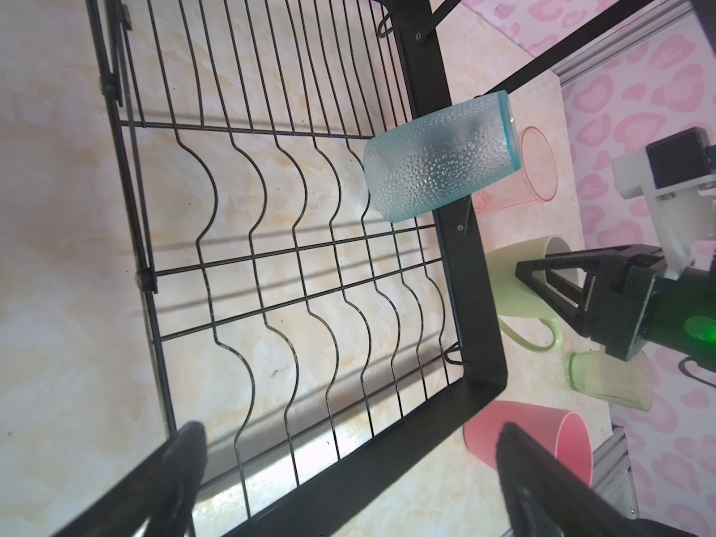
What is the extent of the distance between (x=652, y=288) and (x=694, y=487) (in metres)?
0.65

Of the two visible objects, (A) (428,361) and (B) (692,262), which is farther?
(A) (428,361)

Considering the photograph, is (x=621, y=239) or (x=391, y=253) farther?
(x=621, y=239)

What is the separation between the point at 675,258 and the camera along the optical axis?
0.703 ft

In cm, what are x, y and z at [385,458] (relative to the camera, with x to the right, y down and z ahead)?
(2.1, 14.0, 23.6)

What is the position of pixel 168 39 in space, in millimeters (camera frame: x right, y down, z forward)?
(-138, -156, 213)

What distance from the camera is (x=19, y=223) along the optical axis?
165 millimetres

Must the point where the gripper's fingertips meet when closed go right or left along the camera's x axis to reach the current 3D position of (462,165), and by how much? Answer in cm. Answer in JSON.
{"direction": "right", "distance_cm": 8.4}

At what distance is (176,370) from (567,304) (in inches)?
12.16

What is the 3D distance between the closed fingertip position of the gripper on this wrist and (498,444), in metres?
0.05

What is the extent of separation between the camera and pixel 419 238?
1.074 ft

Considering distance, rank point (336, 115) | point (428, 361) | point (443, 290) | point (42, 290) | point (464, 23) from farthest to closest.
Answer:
1. point (464, 23)
2. point (443, 290)
3. point (428, 361)
4. point (336, 115)
5. point (42, 290)

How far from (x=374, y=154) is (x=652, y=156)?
0.645 feet

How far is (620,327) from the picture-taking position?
22.3cm

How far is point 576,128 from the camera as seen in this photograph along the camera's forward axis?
705 millimetres

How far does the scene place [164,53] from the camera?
21.1cm

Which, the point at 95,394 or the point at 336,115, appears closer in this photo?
the point at 95,394

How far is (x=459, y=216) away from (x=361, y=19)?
22.7 cm

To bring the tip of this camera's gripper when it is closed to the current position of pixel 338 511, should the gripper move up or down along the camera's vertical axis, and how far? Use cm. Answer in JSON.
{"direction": "down", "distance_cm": 9.9}

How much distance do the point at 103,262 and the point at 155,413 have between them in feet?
0.32

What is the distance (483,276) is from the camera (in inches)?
12.01

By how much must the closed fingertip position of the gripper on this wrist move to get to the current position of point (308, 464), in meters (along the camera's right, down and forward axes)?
(-0.037, 0.097, 0.148)

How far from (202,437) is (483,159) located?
0.23 m

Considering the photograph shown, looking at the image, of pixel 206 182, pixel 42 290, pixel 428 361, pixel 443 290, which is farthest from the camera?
pixel 443 290

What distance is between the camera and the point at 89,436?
0.562 ft

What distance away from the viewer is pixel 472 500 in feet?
1.16

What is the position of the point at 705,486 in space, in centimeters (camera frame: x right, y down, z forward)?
(61.8, 36.2, 55.7)
